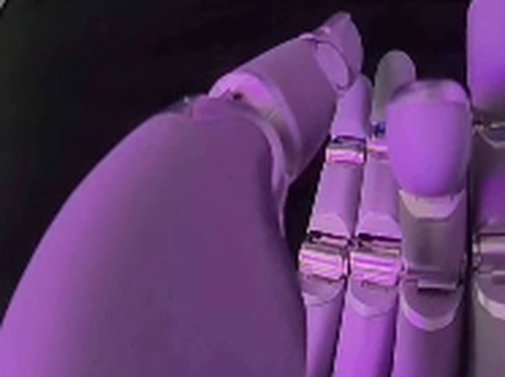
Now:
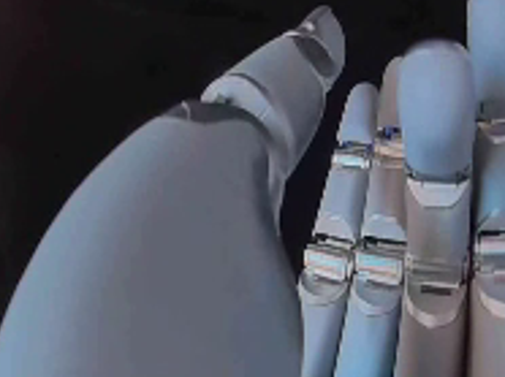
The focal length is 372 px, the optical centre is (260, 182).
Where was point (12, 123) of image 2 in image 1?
[20, 260]
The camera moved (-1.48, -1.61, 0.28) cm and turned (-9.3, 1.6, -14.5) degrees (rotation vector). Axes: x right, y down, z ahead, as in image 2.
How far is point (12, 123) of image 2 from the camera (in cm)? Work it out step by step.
Same point in image 1: (20, 260)
Lens distortion: too large to triangulate
Depth by eye ≈ 83.8 cm
